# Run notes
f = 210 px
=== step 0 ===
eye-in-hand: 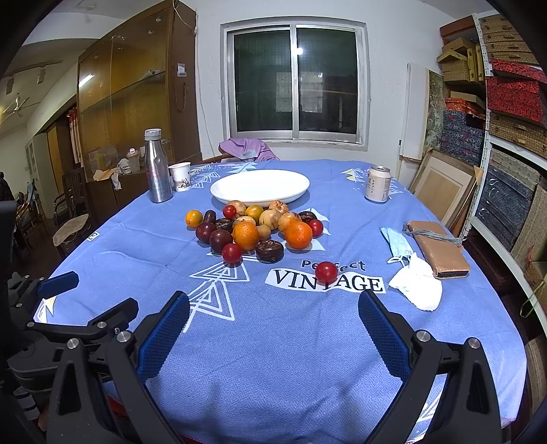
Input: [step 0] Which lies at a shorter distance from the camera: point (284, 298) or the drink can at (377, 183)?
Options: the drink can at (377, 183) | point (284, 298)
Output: point (284, 298)
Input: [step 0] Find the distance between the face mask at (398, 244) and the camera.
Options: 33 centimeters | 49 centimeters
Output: 33 centimeters
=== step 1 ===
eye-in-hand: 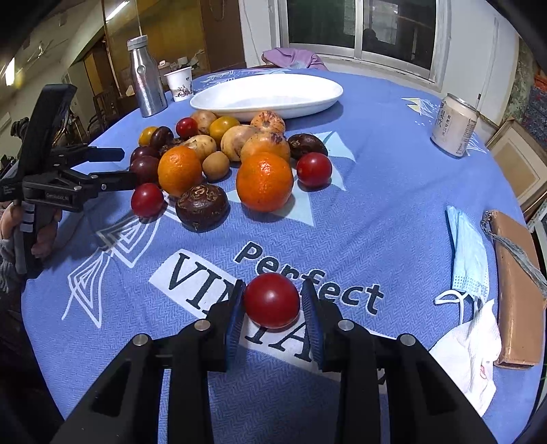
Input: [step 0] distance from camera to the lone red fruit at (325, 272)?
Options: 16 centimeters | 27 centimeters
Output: 27 centimeters
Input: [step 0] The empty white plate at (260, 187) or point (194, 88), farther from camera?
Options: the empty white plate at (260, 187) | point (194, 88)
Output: point (194, 88)
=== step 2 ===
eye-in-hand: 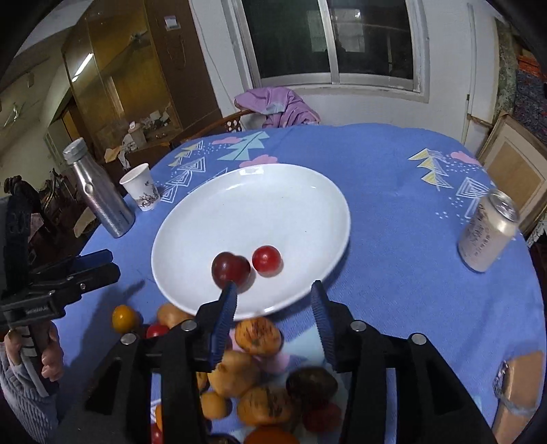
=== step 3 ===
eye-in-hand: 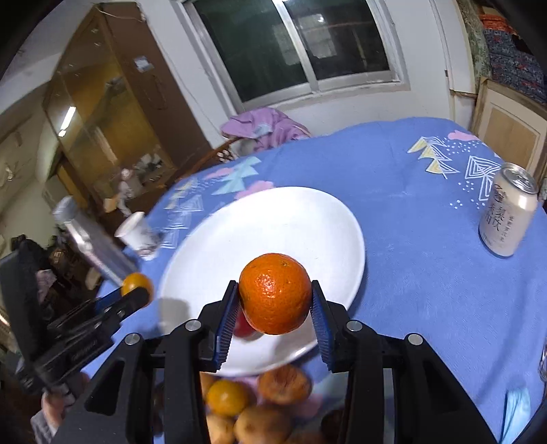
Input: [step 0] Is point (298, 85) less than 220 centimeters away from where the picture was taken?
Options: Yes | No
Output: Yes
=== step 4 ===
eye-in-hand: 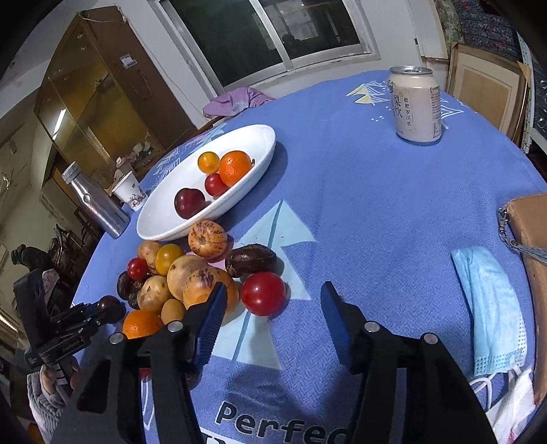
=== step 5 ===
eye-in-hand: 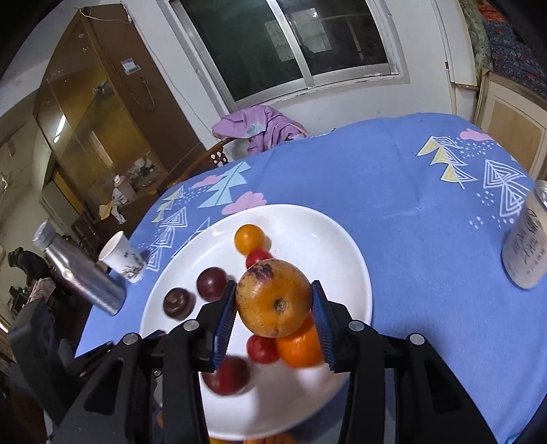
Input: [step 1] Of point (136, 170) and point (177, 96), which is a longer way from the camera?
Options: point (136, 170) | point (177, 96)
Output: point (177, 96)
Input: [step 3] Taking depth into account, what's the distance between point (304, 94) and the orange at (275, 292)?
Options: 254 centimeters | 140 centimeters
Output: 140 centimeters
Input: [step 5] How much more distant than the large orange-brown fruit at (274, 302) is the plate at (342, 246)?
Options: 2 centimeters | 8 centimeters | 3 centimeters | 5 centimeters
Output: 8 centimeters
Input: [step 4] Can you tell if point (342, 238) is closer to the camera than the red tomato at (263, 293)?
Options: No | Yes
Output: No
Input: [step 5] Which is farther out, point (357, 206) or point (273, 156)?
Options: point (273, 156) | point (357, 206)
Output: point (273, 156)
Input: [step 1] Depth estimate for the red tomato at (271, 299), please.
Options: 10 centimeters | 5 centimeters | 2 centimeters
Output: 10 centimeters
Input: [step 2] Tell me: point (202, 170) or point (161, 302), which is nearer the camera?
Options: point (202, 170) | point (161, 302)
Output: point (161, 302)
